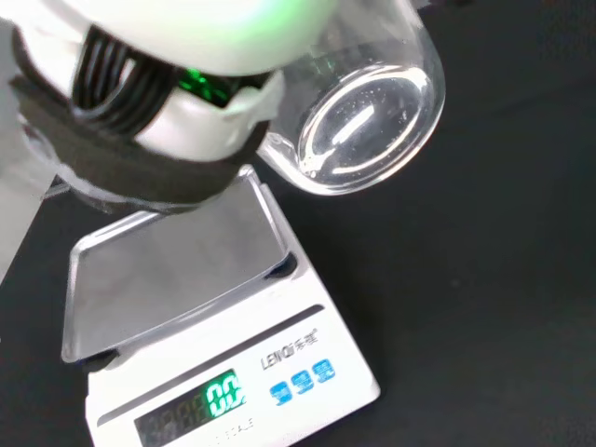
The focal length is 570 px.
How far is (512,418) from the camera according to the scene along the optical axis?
351 mm

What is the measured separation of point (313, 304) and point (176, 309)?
104 mm

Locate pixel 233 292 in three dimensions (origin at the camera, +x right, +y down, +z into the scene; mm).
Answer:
(-50, 51, 423)

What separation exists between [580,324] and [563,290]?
3.1 cm

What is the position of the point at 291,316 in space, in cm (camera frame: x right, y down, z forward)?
(-0.7, 6.7, 41.3)

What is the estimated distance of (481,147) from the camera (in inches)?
21.80

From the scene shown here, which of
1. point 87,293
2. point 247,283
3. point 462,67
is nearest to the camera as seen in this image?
point 247,283

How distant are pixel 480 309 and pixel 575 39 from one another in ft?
1.26

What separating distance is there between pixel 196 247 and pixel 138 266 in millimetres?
54

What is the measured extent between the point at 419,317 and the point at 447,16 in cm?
51.5

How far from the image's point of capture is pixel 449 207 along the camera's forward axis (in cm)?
50.8

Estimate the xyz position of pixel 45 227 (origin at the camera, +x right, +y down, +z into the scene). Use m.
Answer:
(-0.329, 0.004, 0.740)

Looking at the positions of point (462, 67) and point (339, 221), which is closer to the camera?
point (339, 221)

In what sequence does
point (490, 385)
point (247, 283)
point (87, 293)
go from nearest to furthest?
point (490, 385) < point (247, 283) < point (87, 293)

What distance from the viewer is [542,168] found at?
0.50 metres

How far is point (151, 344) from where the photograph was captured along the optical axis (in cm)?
42.6

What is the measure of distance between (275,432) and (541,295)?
0.21 meters

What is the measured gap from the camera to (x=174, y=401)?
392mm

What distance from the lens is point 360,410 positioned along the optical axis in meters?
0.39

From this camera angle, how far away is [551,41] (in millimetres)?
650

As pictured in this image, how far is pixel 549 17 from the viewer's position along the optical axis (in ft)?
2.26

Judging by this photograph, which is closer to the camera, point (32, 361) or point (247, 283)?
point (247, 283)

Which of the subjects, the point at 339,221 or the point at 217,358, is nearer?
the point at 217,358
